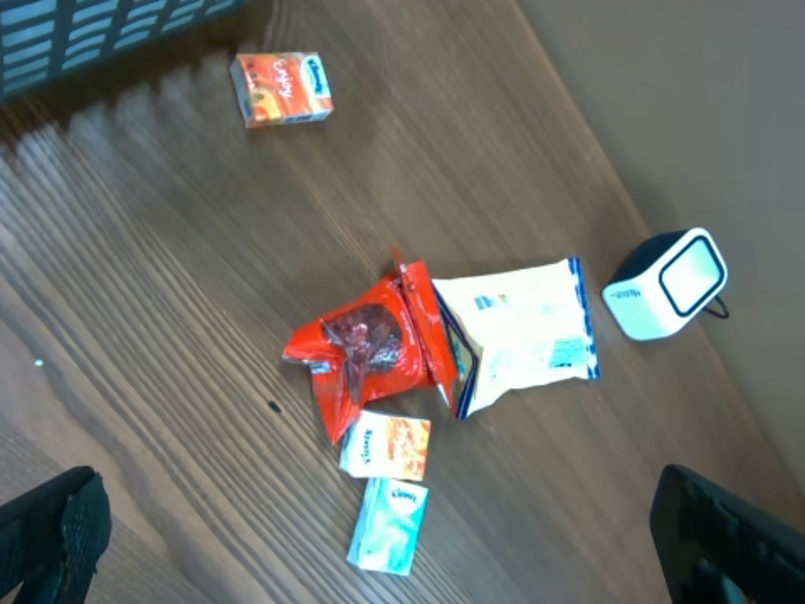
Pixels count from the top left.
Operator: Measure the width of the small orange box near (281, 79) from the image.
[1] 0.12 metres
[2] 0.31 metres
[3] 0.07 metres
[4] 0.19 metres
Robot: [3] 0.07 metres
Operator: Can you measure the red snack bag near (373, 350) to the small orange box near (281, 79)?
[1] 0.35 metres
[2] 0.55 metres
[3] 0.15 metres
[4] 0.23 metres
Robot: [4] 0.23 metres
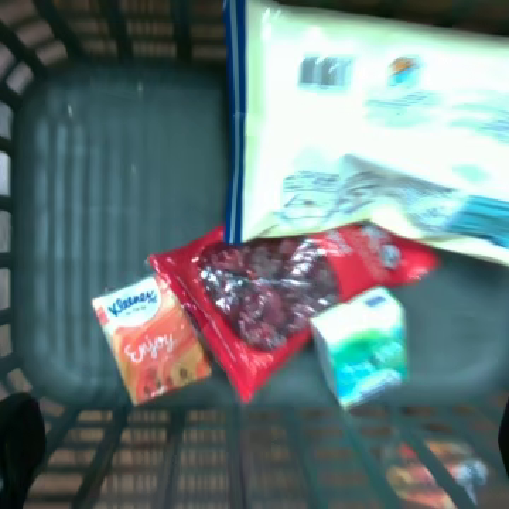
Operator: Measure the width of the orange packet from the image.
[1] 0.05 metres
[2] 0.09 metres
Robot: [1] 0.05 metres
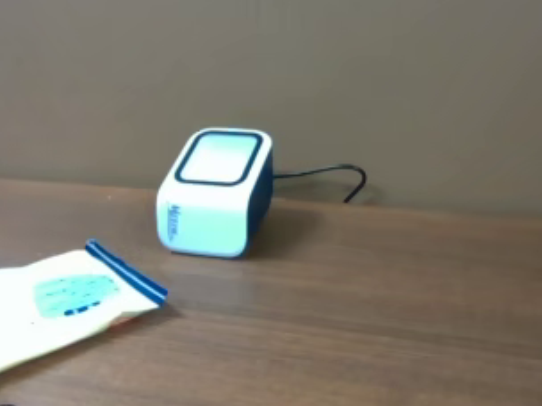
Operator: Measure the width of the white scanner from the image.
[1] 0.06 metres
[2] 0.11 metres
Robot: [2] 0.11 metres
